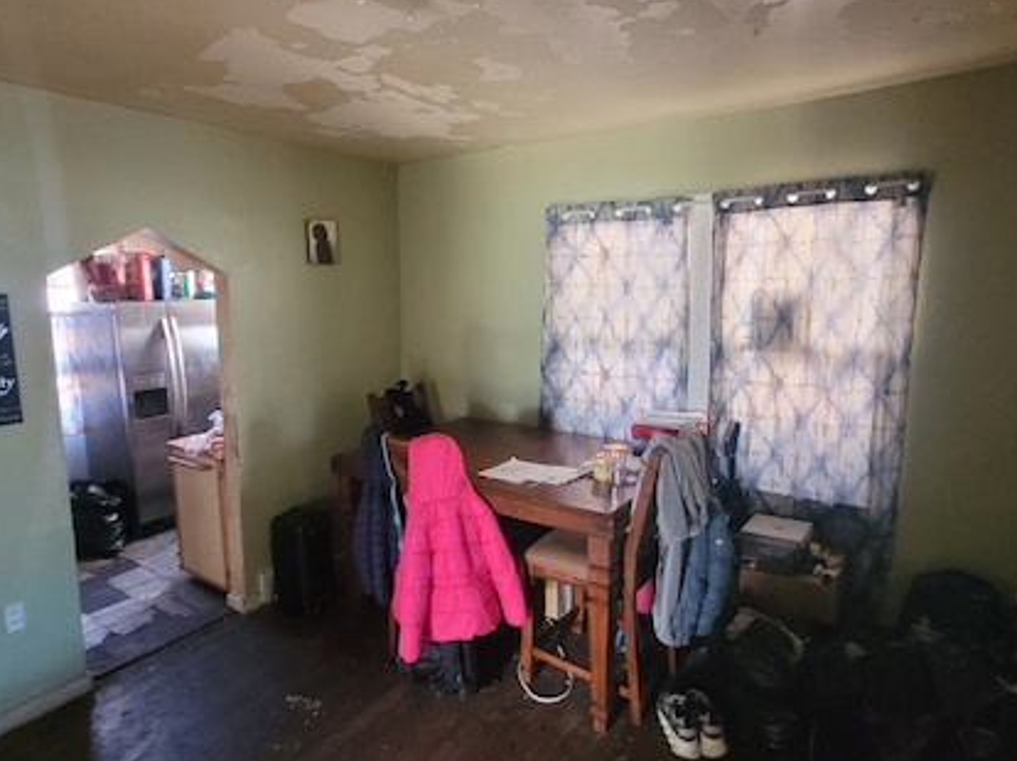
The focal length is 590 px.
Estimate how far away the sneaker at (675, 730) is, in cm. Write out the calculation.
Opposite edges: (667, 691), (689, 760)
True size across the view ≈ 26.9 cm
Size in pixels = √((689 - 667)² + (760 - 691)²) = 72 px
Depth = focal length · true size / size in pixels = 590 · 26.9 / 72 = 220.4 cm
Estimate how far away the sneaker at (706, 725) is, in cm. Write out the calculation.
Opposite edges: (701, 691), (716, 760)
True size across the view ≈ 26.1 cm
Size in pixels = √((716 - 701)² + (760 - 691)²) = 71 px
Depth = focal length · true size / size in pixels = 590 · 26.1 / 71 = 216.9 cm
